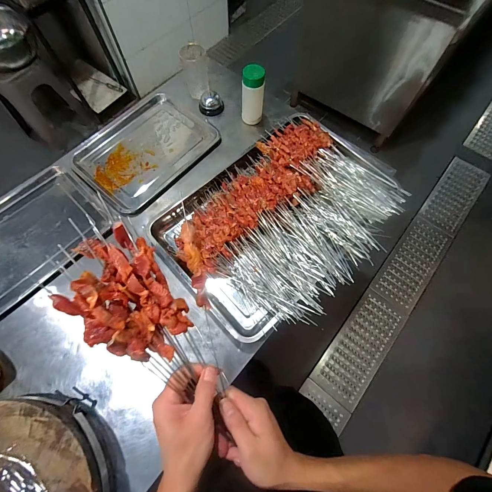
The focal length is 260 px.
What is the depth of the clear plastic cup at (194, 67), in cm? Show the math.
Opposite edges: (184, 45), (199, 99)
Actual span ~ 18.4 cm
Apparent span = sqrt((199 - 184)**2 + (99 - 45)**2) = 56 px
Depth = focal length * actual span / apparent span = 260 * 18.4 / 56 = 85.4 cm
